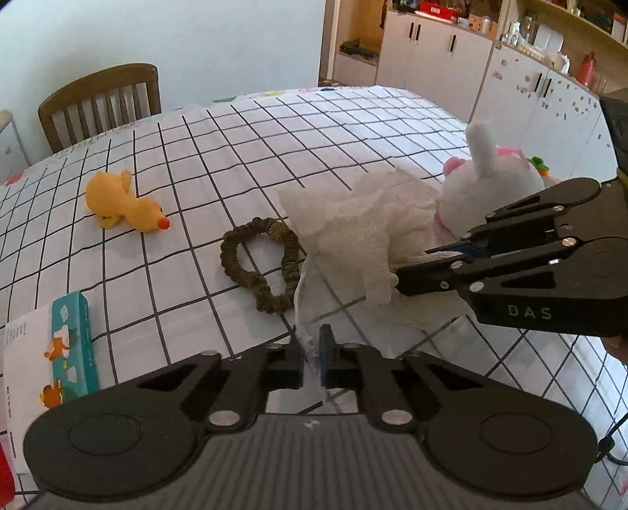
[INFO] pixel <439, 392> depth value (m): 0.066
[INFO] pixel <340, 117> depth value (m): 0.396
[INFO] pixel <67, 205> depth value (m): 0.238
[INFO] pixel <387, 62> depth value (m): 2.050
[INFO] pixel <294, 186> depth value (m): 0.275
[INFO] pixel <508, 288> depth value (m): 0.104
